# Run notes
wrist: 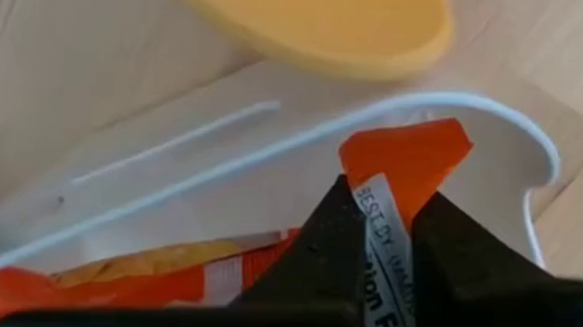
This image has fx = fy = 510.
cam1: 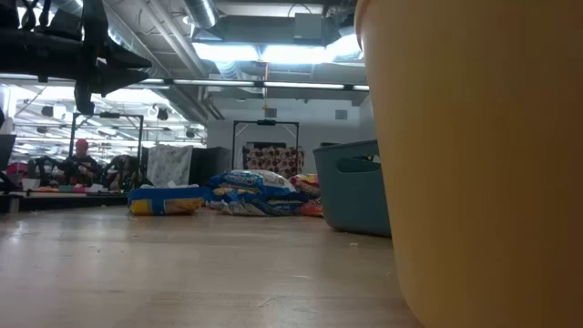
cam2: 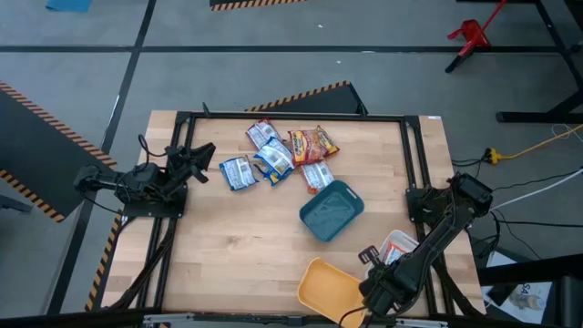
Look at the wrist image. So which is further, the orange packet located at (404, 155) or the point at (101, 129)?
The point at (101, 129).

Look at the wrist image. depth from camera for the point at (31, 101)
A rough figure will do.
7 inches.

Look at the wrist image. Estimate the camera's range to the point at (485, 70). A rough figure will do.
6 inches.

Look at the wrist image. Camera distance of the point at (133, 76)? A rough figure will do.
6 inches.

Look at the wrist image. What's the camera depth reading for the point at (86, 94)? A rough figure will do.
7 inches.

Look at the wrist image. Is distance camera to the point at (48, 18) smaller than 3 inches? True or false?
False.

